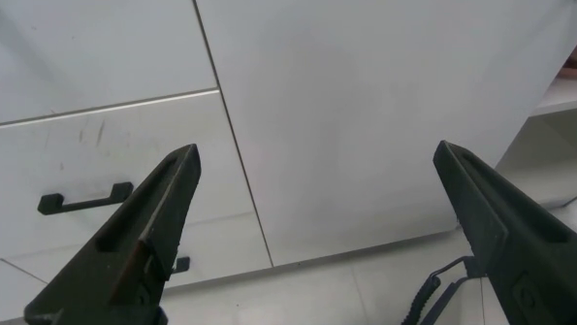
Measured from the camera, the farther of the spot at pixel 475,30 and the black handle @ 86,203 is the black handle @ 86,203.
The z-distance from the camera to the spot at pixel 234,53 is 0.28 m.
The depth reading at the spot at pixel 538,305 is 0.07 m.
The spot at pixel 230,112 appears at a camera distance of 0.33 m.
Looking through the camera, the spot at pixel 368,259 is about 0.74 m away.
